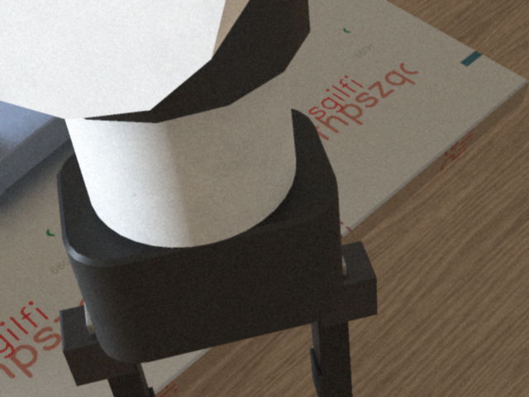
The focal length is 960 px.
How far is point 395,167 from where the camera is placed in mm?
844

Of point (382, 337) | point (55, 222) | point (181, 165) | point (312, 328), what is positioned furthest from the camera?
point (382, 337)

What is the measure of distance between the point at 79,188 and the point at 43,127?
20.82 inches

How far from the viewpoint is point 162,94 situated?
20.5cm

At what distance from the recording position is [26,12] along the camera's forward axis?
20.2cm

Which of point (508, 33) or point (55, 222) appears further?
point (508, 33)

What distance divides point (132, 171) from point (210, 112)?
0.098ft

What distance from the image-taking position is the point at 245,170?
10.77 inches

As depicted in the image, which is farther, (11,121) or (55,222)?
(11,121)

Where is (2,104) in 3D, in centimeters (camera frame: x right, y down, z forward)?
(-24.1, -8.6, 88.4)

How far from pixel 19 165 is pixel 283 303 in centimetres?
55.0

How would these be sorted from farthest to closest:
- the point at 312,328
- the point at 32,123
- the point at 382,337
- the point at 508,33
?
the point at 508,33 → the point at 382,337 → the point at 32,123 → the point at 312,328

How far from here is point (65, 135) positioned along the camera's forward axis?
854mm

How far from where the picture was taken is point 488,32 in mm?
2269

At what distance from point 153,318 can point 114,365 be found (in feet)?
0.17

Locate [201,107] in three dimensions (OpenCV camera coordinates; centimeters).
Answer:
(-1.6, -2.3, 24.1)

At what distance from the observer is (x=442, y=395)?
1625mm

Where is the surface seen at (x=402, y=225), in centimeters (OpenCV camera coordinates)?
(26.7, 5.2, 187.2)

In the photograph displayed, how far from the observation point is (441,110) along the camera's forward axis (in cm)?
89.3

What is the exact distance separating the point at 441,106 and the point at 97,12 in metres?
0.73

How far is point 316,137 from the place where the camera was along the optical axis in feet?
1.05

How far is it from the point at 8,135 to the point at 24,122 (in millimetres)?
20

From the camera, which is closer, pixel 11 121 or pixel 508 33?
pixel 11 121
